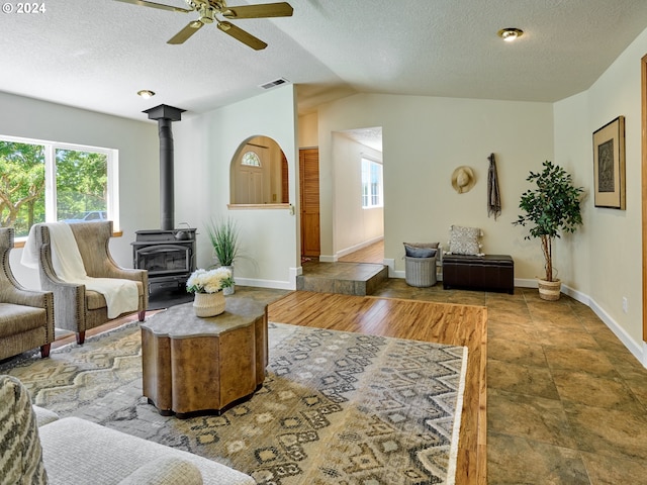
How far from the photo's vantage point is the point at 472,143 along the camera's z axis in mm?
5562

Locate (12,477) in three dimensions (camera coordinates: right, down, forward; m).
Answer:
(-0.47, 0.36, 0.58)

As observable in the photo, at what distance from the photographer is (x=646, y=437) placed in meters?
1.97

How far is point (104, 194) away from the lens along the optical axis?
222 inches

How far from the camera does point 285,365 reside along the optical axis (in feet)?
9.52

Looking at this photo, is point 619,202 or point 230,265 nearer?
point 619,202

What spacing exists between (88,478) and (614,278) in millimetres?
4257

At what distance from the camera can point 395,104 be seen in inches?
234

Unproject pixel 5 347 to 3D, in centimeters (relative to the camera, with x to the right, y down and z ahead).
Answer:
(-235, 77, 281)

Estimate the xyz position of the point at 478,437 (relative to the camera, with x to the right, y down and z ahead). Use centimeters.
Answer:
(81, 102, 199)

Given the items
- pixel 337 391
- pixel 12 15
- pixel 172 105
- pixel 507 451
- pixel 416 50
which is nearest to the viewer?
pixel 507 451

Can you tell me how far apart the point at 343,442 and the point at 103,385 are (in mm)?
1737

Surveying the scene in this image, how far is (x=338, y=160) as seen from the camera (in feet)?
22.6

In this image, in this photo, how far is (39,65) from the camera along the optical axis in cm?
375

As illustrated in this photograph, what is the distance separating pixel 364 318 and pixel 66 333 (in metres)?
3.00

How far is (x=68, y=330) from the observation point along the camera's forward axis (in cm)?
357

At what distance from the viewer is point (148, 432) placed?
6.72ft

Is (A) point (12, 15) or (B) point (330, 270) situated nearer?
(A) point (12, 15)

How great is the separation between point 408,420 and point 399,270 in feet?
13.4

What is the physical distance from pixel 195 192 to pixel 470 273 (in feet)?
14.5

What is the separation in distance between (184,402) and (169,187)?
398 cm

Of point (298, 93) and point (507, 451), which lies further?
point (298, 93)

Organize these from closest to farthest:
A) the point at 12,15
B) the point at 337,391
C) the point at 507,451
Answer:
the point at 507,451, the point at 337,391, the point at 12,15
